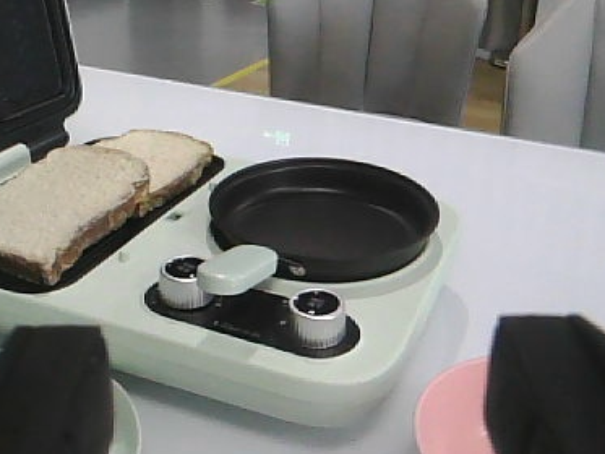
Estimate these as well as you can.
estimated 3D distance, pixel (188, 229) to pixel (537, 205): 36.2 cm.
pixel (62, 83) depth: 70.4 cm.
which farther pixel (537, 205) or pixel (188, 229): Pixel (537, 205).
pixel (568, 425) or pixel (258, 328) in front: Pixel (568, 425).
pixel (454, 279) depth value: 63.2 cm.
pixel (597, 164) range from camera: 85.8 cm.
